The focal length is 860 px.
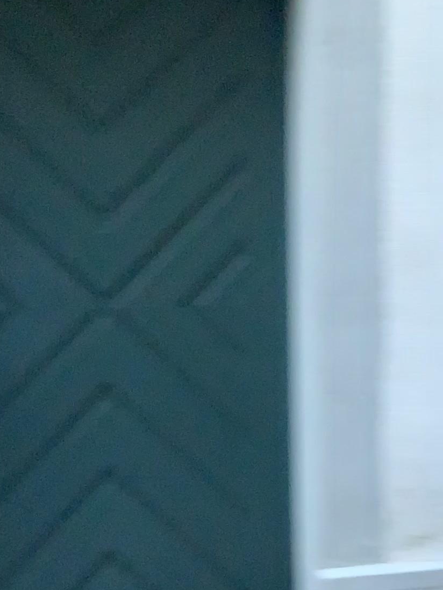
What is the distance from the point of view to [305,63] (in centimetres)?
237

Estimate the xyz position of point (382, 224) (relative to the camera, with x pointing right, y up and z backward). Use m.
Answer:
(0.42, 0.19, -2.26)

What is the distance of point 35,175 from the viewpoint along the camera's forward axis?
233 cm

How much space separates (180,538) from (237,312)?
2.16ft

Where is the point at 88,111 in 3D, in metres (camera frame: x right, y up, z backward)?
(-0.36, 0.50, -2.36)

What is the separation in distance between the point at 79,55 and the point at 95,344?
79cm

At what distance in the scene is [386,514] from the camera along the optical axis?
2.33 m

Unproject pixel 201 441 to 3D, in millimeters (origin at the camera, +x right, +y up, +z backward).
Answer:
(-58, -416, -2428)

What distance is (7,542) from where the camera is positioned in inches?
91.5

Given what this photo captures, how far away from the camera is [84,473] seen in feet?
7.79

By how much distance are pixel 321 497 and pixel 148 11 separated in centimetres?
144

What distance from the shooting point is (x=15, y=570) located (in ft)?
7.65

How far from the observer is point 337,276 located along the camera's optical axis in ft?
7.78

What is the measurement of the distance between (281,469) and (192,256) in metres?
0.65

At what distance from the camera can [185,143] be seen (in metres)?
2.41

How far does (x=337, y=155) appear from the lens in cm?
236
